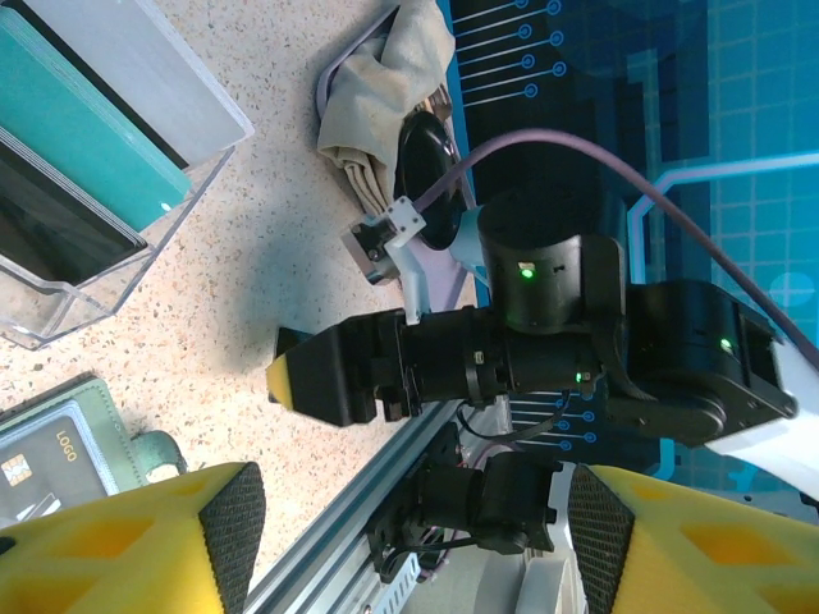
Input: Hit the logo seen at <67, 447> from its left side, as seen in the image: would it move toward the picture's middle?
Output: yes
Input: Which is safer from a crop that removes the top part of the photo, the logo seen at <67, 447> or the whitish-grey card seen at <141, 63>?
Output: the logo
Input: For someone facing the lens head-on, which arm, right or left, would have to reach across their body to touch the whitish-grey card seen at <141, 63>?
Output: left
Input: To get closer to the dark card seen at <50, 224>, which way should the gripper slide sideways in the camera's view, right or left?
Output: left
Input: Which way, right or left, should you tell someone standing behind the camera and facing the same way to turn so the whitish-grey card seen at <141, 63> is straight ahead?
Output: left
